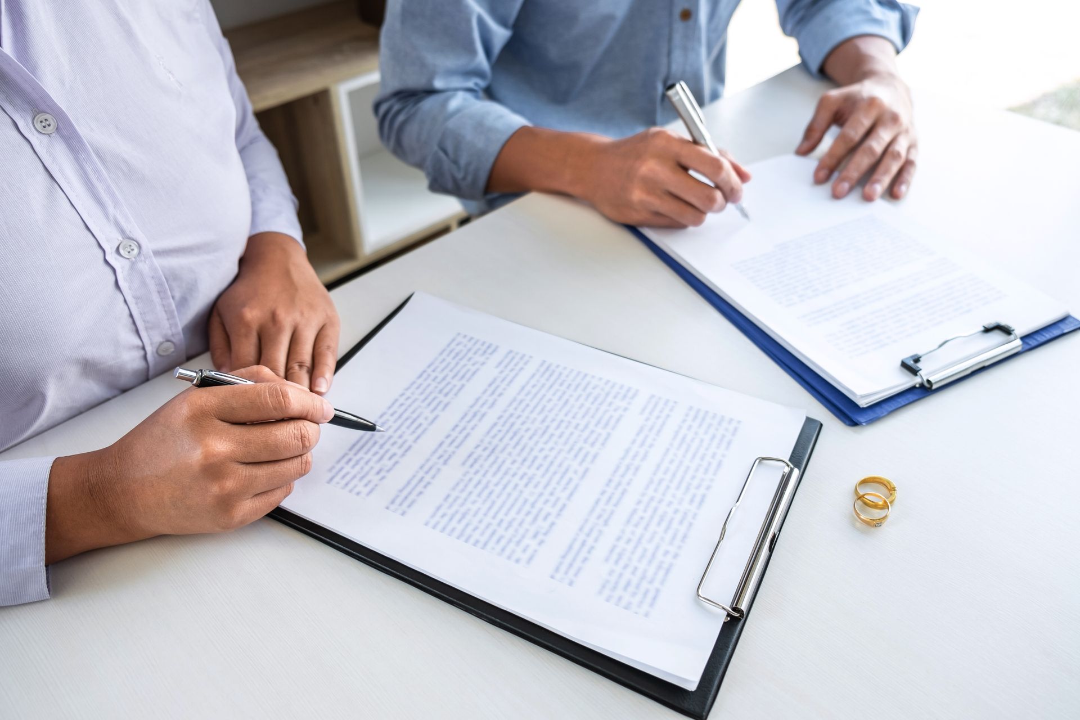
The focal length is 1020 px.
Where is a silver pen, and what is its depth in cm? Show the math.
Position in the image: (233, 380)
Endpoints: (175, 369), (382, 430)
Apparent size = sqrt((382 - 175)^2 + (430 - 369)^2) = 216 px
Real size: about 13.0 cm
Distance from the camera = focal length * real size / apparent size = 1020 * 13.0 / 216 = 61.4 cm
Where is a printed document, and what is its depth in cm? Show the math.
Position in the image: (550, 478)
Endpoints: (329, 396), (748, 547)
Apparent size = sqrt((748 - 329)^2 + (547 - 396)^2) = 445 px
Real size: about 27.4 cm
Distance from the camera = focal length * real size / apparent size = 1020 * 27.4 / 445 = 62.8 cm
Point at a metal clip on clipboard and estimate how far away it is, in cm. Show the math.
Position in the image: (760, 541)
Endpoints: (724, 619), (786, 461)
Apparent size = sqrt((786 - 724)^2 + (619 - 461)^2) = 170 px
Real size: about 9.7 cm
Distance from the camera = focal length * real size / apparent size = 1020 * 9.7 / 170 = 58.2 cm
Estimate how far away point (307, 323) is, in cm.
73.2
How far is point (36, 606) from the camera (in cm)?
58.0
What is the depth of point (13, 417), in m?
0.660
